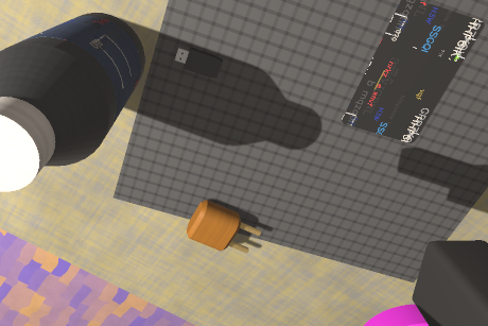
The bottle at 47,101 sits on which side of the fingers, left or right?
left
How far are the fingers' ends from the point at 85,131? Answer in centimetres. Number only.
8.7
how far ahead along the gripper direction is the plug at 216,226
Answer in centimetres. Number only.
15.3
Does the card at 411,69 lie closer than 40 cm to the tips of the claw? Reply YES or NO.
YES
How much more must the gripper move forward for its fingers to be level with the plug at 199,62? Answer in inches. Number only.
6.3
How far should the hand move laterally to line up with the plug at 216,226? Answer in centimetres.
1.1 right
